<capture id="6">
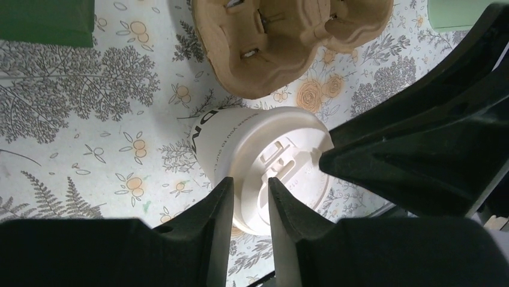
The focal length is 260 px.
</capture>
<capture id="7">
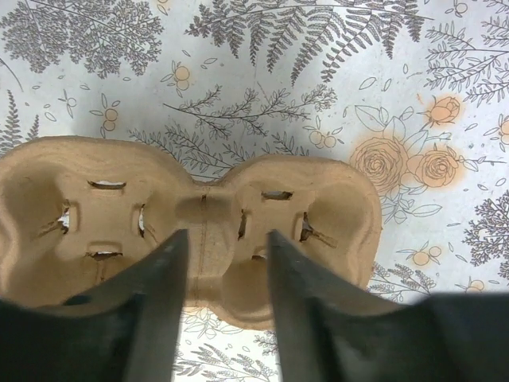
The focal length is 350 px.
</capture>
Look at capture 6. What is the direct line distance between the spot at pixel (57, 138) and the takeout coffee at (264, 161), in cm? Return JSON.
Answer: {"estimate_cm": 16.3}
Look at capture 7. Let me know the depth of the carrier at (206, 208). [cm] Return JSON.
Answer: {"estimate_cm": 17.5}
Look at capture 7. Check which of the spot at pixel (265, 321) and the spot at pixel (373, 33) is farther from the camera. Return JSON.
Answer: {"estimate": "spot at pixel (373, 33)"}
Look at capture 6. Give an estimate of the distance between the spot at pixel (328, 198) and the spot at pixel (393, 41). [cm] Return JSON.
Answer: {"estimate_cm": 24.5}
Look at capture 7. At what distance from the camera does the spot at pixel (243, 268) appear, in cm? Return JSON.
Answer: {"estimate_cm": 21.0}
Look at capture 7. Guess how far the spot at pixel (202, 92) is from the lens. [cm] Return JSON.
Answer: {"estimate_cm": 24.4}
